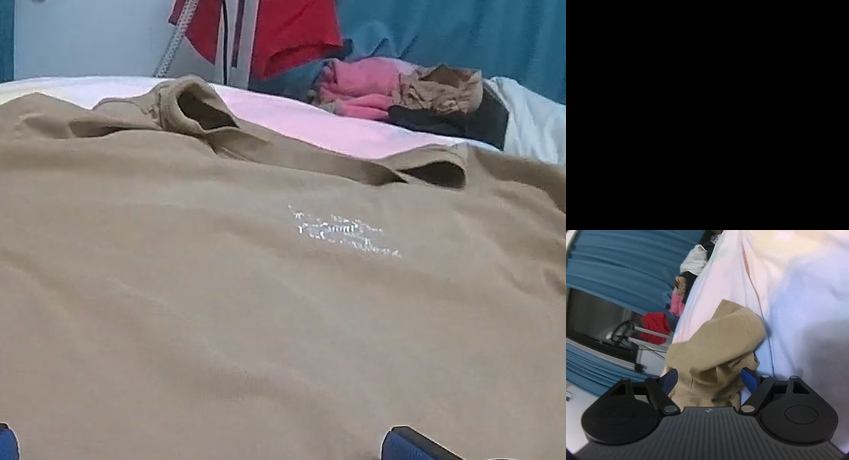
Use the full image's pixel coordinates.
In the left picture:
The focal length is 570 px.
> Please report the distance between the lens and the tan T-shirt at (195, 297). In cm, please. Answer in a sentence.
The distance from the camera to the tan T-shirt at (195, 297) is 22.8 cm.
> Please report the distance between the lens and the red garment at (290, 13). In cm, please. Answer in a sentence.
From the viewpoint of this photo, the red garment at (290, 13) is 121.7 cm away.
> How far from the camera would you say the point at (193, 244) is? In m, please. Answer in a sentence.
The range from the camera to the point at (193, 244) is 0.265 m.
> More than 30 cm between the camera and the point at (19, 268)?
no
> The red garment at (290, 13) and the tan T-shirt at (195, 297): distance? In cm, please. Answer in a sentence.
Measured in 3D, the distance from the red garment at (290, 13) to the tan T-shirt at (195, 297) is 111.6 cm.
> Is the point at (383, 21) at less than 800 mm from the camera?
no
